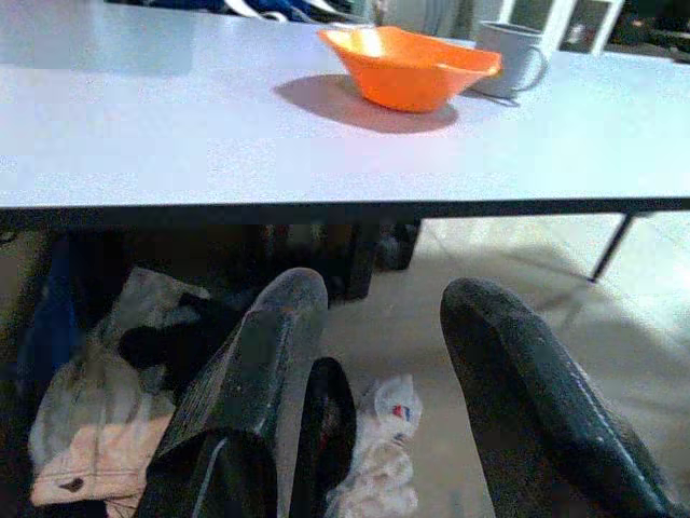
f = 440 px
camera range to the spot at column 195, row 119:
354 mm.
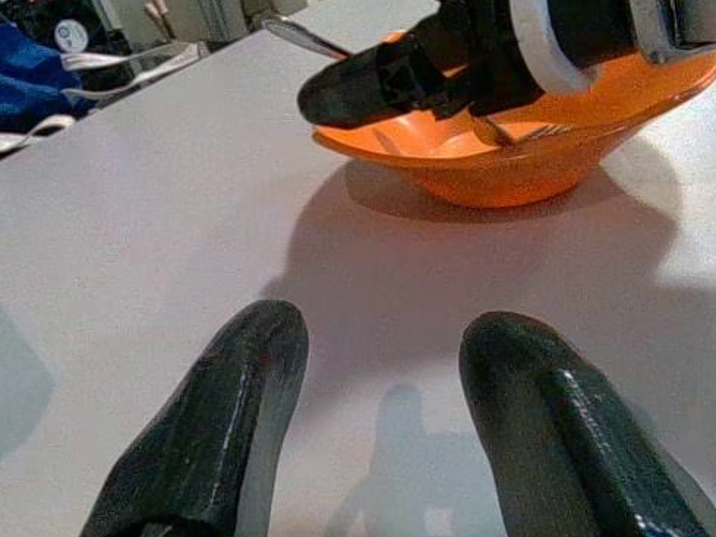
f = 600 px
camera range to the spot at column 214, row 391:
71 mm.
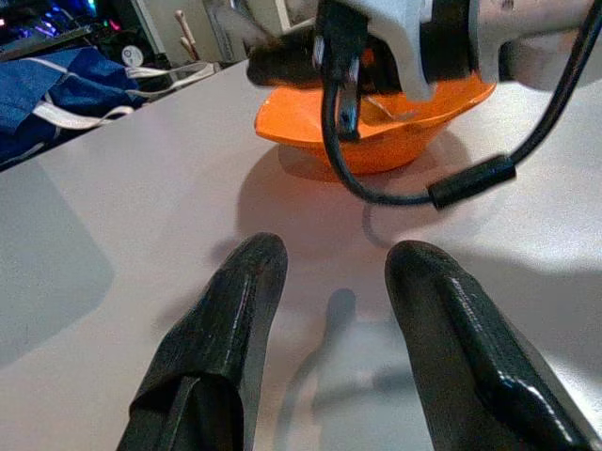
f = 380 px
camera range to the spot at column 177, row 291:
256 mm.
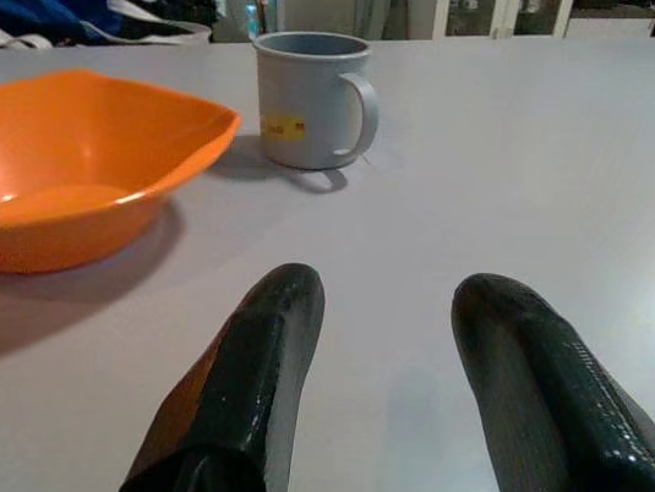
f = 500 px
camera range to the spot at column 243, row 356:
69 mm.
